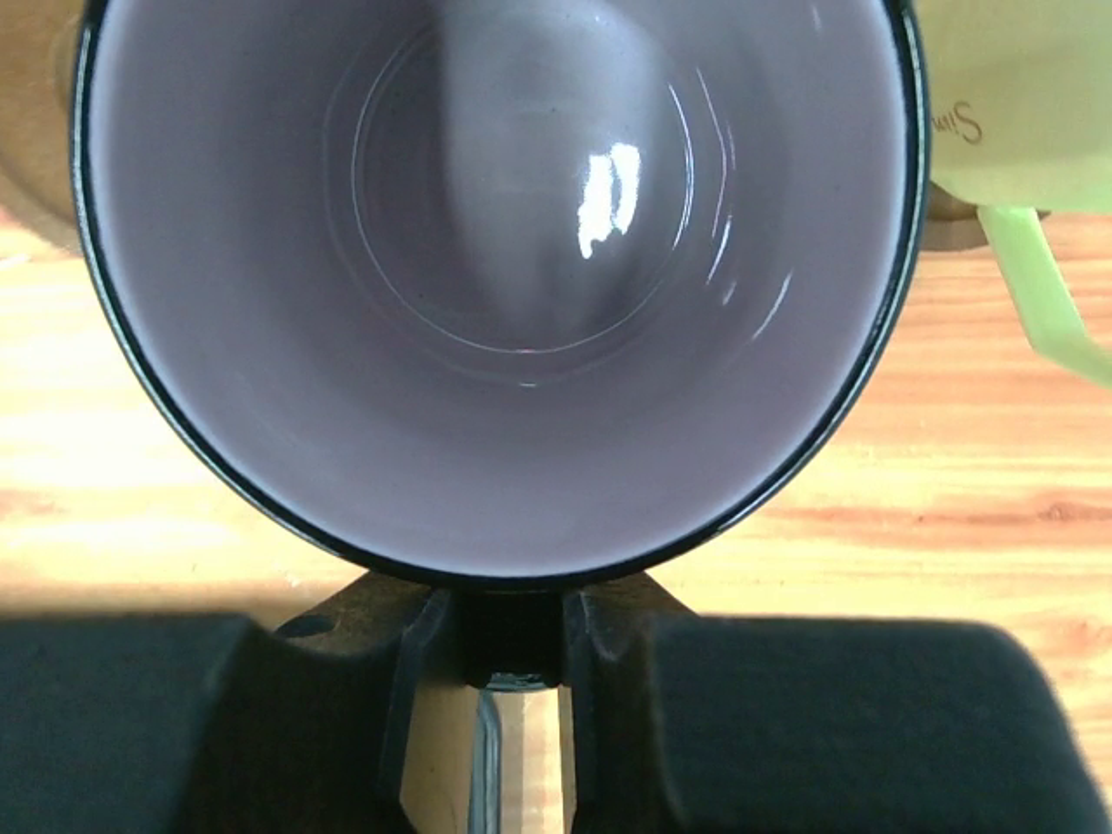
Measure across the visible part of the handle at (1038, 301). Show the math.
Real span ≈ 1.4 cm
Edge pixels: (1018, 312), (1066, 287)
Apparent span = √((1066 − 1018)² + (312 − 287)²) = 54 px
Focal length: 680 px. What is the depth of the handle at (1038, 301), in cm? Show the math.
Depth = focal length × real span ÷ apparent span = 680 × 1.4 ÷ 54 = 17.6 cm
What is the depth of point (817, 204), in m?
0.08
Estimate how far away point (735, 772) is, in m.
0.03
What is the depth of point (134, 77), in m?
0.07
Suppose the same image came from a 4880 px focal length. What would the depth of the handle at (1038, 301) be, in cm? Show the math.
Depth = focal length × real span ÷ apparent span = 4880 × 1.4 ÷ 54 = 126.5 cm
